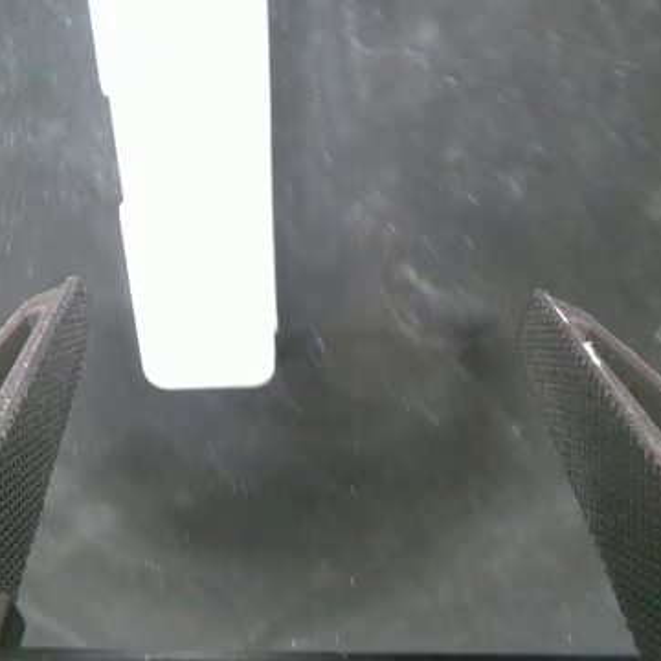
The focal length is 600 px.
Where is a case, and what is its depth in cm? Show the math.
Location: (186, 186)
Opposite edges: (122, 195), (272, 191)
Size in the image = √((272 − 122)² + (195 − 191)²) = 150 px
Actual size ≈ 3.7 cm
Distance from the camera = focal length × actual size ÷ size in the image = 600 × 3.7 ÷ 150 = 14.8 cm
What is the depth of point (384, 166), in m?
0.15
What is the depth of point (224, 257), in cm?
15.1
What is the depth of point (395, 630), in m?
0.23
